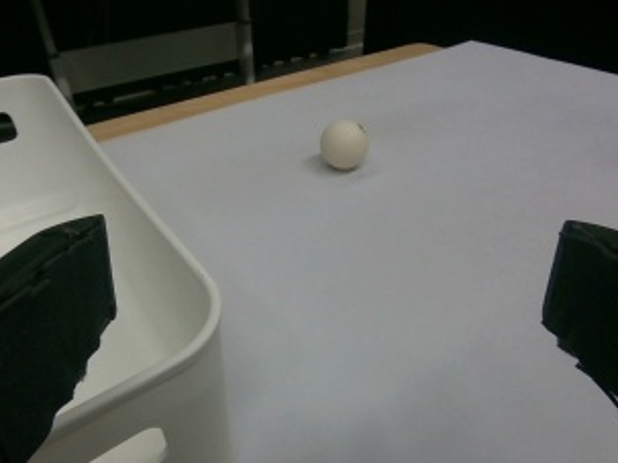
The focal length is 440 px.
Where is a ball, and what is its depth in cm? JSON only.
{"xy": [343, 145], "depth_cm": 35.4}
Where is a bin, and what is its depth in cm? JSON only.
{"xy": [182, 270], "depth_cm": 14.6}
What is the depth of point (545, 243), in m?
0.293
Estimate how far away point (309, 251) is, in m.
0.290
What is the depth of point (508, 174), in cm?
36.6
